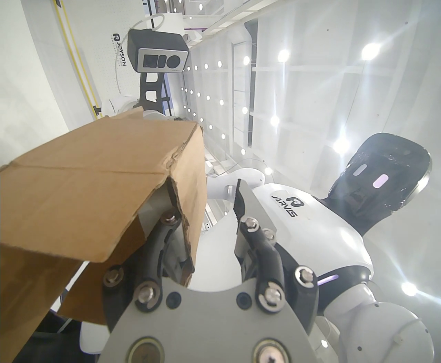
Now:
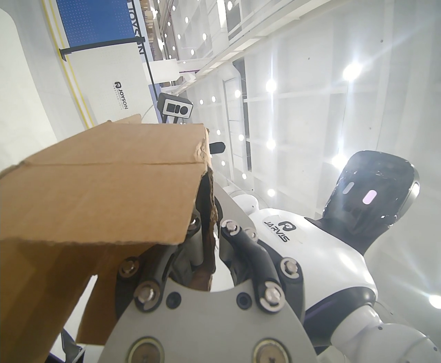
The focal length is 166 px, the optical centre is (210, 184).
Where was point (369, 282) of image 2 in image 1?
[367, 261]
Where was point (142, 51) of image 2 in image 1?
[145, 2]
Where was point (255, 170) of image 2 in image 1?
[255, 147]
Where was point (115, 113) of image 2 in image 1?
[112, 69]
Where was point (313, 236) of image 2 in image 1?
[319, 214]
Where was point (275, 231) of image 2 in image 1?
[283, 206]
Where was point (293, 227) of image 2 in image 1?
[301, 204]
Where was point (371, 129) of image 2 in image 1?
[379, 116]
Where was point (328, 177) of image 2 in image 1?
[326, 162]
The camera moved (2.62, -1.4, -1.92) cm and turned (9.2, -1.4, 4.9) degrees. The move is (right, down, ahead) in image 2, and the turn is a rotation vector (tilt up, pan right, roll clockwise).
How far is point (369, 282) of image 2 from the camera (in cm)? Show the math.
Same point in image 1: (367, 261)
Lens distortion: too large to triangulate
Estimated depth ≈ 27.5 cm
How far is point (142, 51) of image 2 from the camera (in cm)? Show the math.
Same point in image 1: (145, 2)
Lens distortion: too large to triangulate
Estimated depth ≈ 240.5 cm
